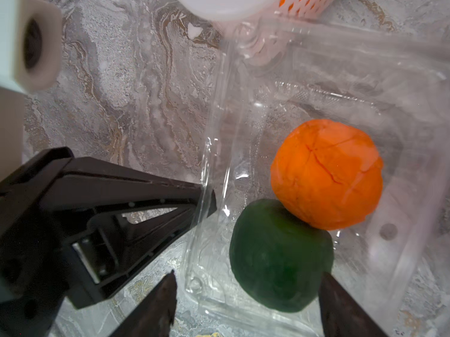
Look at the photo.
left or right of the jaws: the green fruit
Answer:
Right
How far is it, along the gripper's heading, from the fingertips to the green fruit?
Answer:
2.4 centimeters
